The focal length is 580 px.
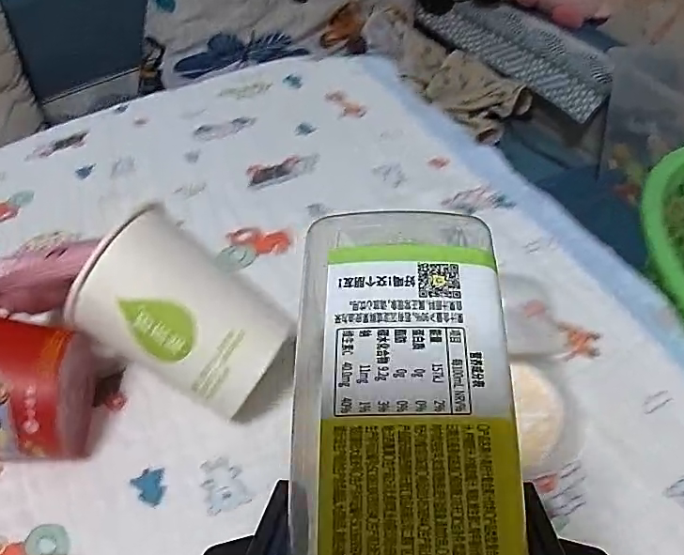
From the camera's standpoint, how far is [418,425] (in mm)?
98

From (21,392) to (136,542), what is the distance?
3.06 inches

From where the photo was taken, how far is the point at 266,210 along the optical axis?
0.38 meters

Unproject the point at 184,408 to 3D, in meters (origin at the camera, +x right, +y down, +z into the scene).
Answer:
(-0.075, 0.060, 0.262)

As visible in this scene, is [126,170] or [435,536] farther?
[126,170]

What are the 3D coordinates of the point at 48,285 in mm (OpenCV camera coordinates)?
(-120, 0, 216)

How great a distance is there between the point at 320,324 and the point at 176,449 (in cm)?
16.4

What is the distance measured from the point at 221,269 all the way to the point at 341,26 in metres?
1.03

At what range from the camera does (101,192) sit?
0.40 metres

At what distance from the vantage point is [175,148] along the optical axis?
442mm

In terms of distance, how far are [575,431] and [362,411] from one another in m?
0.19

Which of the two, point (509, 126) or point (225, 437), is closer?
point (225, 437)

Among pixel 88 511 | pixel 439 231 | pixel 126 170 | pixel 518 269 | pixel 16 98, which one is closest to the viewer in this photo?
pixel 439 231

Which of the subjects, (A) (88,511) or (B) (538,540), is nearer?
(B) (538,540)

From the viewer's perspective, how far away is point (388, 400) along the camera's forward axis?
10.1 cm

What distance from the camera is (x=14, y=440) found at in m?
0.21

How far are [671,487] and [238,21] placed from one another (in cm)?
109.9

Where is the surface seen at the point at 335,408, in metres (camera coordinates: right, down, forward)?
(-0.001, 0.023, 0.100)

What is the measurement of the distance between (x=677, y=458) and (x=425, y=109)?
35.5cm

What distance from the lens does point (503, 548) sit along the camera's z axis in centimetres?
8.4

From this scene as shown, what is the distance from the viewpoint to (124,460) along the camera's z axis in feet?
0.79

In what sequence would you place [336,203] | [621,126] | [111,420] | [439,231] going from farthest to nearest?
[621,126] → [336,203] → [111,420] → [439,231]

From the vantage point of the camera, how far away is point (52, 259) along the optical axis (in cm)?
21.7
